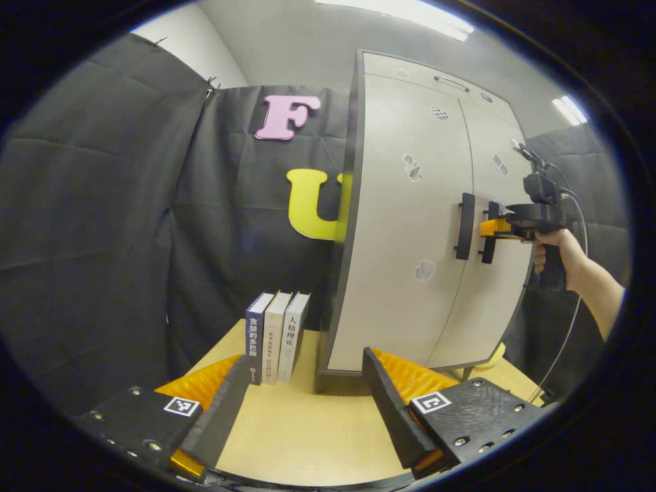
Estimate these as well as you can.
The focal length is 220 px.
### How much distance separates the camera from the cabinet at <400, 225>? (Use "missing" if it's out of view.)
about 409 mm

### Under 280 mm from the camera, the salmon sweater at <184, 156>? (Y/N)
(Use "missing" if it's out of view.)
missing

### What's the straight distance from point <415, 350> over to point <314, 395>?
about 304 mm

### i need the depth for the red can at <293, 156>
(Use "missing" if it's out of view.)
missing

